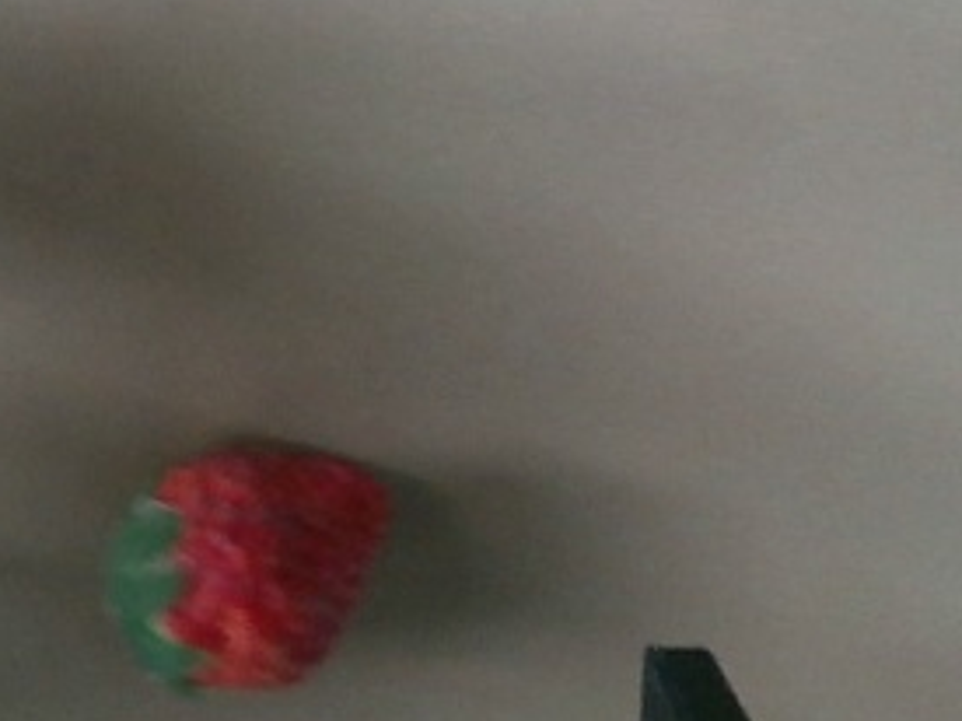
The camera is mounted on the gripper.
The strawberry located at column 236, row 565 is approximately 3.4 cm in width.
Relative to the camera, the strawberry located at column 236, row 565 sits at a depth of 16.7 cm.
